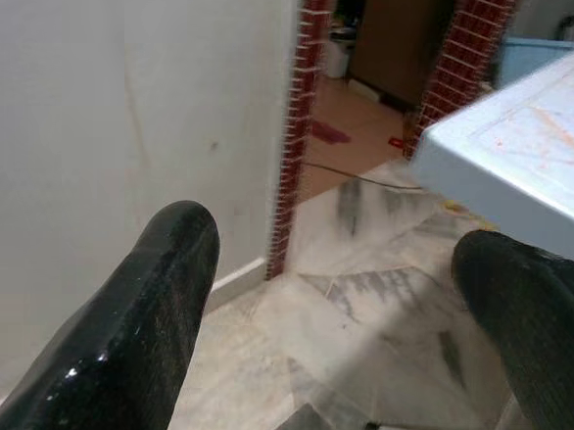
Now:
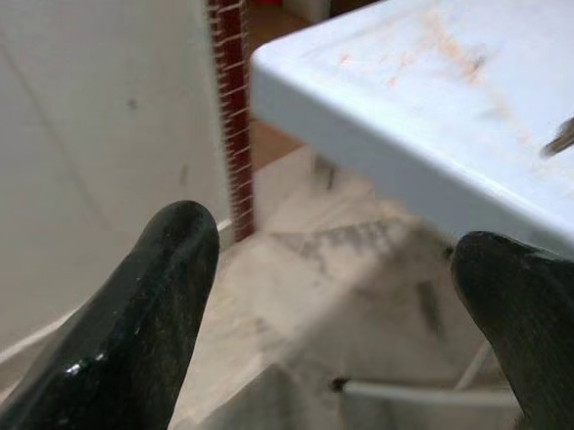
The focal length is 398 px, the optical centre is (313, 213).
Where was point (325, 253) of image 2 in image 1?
[351, 297]
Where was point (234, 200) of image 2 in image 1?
[274, 239]
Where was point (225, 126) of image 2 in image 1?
[282, 171]
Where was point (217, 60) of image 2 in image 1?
[293, 113]
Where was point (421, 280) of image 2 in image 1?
[442, 329]
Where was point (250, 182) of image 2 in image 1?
[289, 224]
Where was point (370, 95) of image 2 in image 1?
[536, 178]
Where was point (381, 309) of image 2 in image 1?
[407, 355]
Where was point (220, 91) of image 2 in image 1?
[287, 140]
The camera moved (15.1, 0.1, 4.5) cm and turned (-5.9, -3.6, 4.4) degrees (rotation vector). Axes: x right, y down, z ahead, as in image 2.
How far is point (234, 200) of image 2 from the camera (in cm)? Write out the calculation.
Same point in image 1: (274, 239)
Lens distortion: small
With the camera's turn undone = (274, 239) rotated by (5.9, 3.6, -4.4) degrees = (300, 200)
Shift in x = 300 - 234 = 66 px
Pixels from centre = 300 - 313 = -13 px
Depth = (focal length * move right - pixels from centre * move ahead) / shift = (398 * 15.1 - (-13) * 4.5) / 66 = (6009.8 - (-58.5)) / 66 = 6068.3 / 66 = 91.9 cm
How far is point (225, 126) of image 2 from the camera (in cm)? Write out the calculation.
Same point in image 1: (282, 171)
Lens distortion: small
With the camera's turn undone = (282, 171) rotated by (5.9, 3.6, -4.4) degrees = (302, 131)
Shift in x = 302 - 225 = 77 px
Pixels from centre = 302 - 313 = -11 px
Depth = (focal length * move right - pixels from centre * move ahead) / shift = (398 * 15.1 - (-11) * 4.5) / 77 = (6009.8 - (-49.5)) / 77 = 6059.3 / 77 = 78.7 cm
